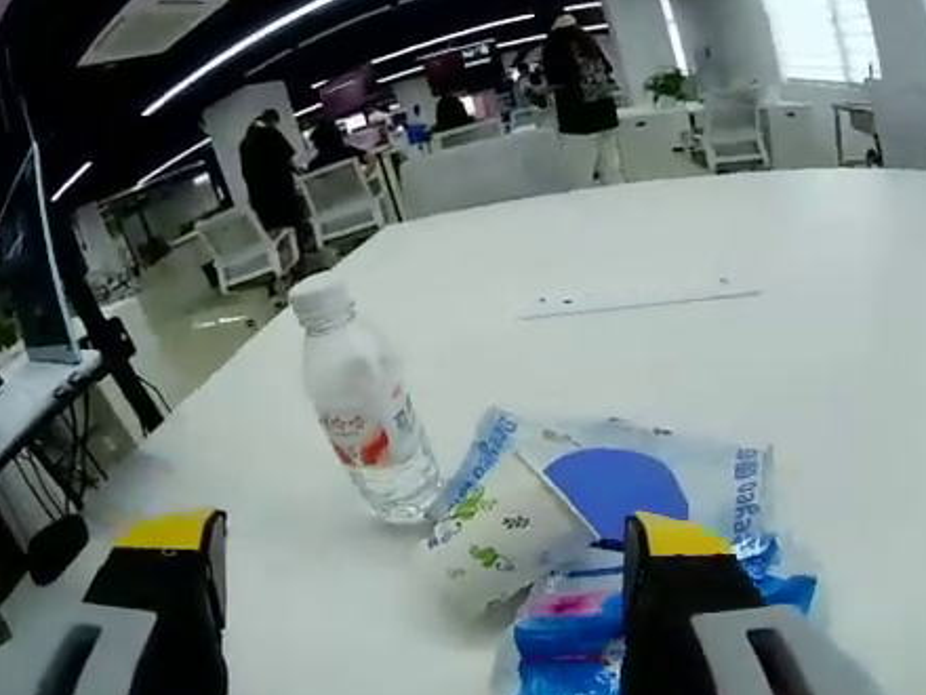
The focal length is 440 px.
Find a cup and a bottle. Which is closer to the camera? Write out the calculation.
Cup: at (495, 544), depth ≈ 18.8 cm
Bottle: at (350, 365), depth ≈ 24.4 cm
Depths: 18.8 < 24.4
Answer: cup
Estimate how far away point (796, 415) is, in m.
0.240
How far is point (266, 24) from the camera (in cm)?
344.9
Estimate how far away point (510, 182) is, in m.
1.117
